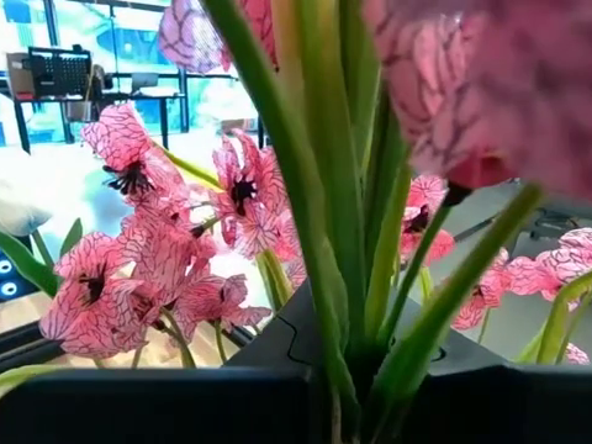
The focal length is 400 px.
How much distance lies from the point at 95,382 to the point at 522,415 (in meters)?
0.038

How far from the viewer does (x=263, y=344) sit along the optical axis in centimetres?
6.5

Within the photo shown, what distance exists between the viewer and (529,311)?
220.3 cm

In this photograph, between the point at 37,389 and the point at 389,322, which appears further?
the point at 389,322

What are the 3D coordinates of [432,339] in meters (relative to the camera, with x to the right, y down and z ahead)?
(0.022, 0.019, 0.064)

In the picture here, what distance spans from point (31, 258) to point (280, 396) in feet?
0.899

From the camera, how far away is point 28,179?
23.1cm

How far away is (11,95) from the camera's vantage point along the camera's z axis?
11.039 feet

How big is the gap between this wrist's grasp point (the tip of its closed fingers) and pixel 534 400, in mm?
74

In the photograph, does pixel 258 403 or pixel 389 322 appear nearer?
pixel 258 403

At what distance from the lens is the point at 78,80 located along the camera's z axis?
11.496 ft

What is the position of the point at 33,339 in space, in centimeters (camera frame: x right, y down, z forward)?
(-35.1, 15.8, 54.6)

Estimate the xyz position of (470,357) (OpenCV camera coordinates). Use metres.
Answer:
(0.027, 0.021, 0.060)

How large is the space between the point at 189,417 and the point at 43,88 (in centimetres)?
408.2

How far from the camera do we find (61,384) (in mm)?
35

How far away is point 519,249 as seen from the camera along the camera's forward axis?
2865 mm

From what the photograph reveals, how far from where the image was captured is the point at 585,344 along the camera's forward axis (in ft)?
6.453

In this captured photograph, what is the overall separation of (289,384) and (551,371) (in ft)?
0.077

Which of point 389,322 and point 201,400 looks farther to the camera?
point 389,322

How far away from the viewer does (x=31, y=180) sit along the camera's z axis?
23.2 cm

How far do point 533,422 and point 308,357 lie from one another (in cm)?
3.2

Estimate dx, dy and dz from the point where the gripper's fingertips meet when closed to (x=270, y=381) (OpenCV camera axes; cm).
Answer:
(-1.7, -0.4, -7.4)
